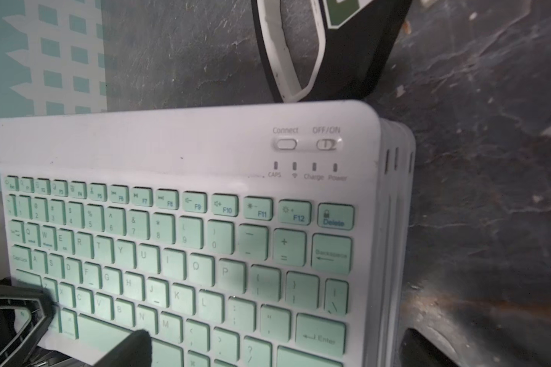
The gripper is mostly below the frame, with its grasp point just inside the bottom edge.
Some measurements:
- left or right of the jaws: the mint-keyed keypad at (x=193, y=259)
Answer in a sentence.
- It's left for the mint-keyed keypad at (x=193, y=259).
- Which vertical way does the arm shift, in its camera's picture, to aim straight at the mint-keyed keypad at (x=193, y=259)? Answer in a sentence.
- Camera frame says up.
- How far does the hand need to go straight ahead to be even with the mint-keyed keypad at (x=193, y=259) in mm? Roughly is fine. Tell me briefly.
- Around 37 mm to go.
